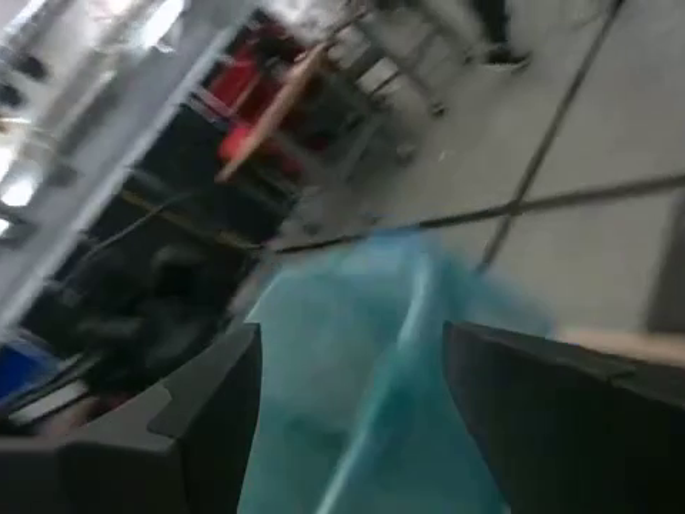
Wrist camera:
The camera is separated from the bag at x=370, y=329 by 1 ft.
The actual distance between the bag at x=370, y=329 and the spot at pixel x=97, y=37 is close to 15 ft.
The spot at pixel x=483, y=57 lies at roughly 11 ft from the camera.
